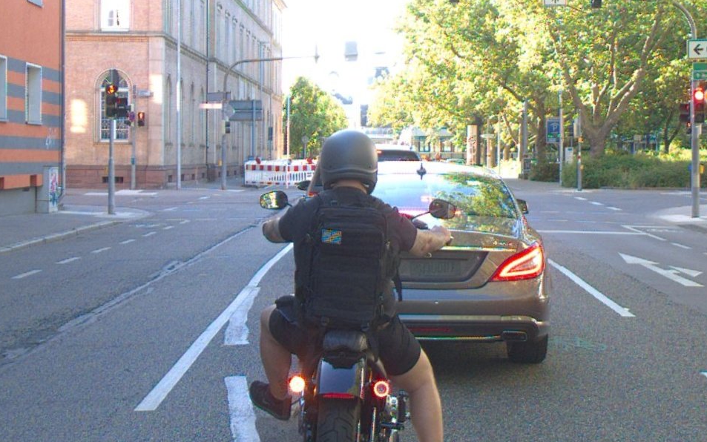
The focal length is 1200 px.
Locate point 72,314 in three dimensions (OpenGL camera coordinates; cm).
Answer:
(-277, -87, -1202)

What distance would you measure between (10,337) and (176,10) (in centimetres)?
4198

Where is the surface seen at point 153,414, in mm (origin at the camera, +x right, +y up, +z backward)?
(-1200, -1104, -7346)

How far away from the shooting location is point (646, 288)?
46.3 feet

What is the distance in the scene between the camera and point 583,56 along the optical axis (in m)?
57.4

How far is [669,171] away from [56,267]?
130ft

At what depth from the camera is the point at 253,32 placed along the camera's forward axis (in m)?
78.4

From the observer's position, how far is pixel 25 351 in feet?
32.2

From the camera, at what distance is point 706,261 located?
17832mm

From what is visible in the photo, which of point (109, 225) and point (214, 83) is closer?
point (109, 225)

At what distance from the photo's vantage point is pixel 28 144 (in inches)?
1125

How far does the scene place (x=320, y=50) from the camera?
5194 centimetres

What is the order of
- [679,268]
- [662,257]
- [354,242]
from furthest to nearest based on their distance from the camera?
[662,257] > [679,268] > [354,242]

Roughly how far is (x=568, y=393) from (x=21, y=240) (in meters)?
15.2

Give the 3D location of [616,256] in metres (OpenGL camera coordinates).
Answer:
(4.09, -0.52, -18.55)

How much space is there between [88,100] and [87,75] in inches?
38.0

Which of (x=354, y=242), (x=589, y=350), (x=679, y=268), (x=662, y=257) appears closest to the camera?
(x=354, y=242)

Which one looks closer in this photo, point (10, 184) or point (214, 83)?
point (10, 184)

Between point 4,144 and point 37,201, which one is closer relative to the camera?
point 4,144

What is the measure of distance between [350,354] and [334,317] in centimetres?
23

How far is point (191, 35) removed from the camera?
56307 millimetres

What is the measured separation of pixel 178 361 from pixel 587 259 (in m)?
9.90

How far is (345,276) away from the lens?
4949 mm
